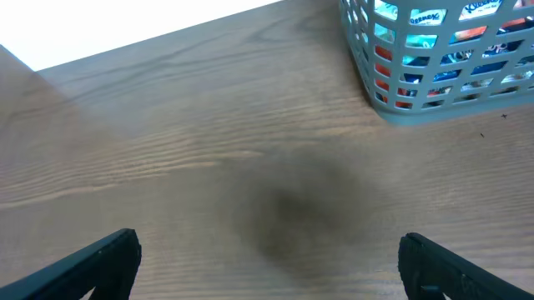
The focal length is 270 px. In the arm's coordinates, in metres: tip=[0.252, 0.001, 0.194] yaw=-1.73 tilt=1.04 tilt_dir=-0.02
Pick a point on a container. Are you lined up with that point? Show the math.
Container: at (434, 62)
Going straight down, the gripper lands at: (312, 294)
Error right in the picture ≈ 0.125 m
Error up in the picture ≈ 0.164 m
Picture right, in the arm's axes = (cos(yaw), sin(yaw)) = (cos(-1.73), sin(-1.73)) = (-0.159, -0.987)
Picture up, in the arm's axes = (-sin(yaw), cos(yaw)) = (0.987, -0.159)
Move = error right × picture right + error up × picture up = 0.125 × (-0.159, -0.987) + 0.164 × (0.987, -0.159) = (0.142, -0.149) m
Target = tip + move = (0.252, 0.001) + (0.142, -0.149) = (0.394, -0.148) m
Distance to move = √(0.142² + (-0.149)²) = 0.206 m
Lined up (within 0.02 m)? 0.206 ≥ 0.02, so no
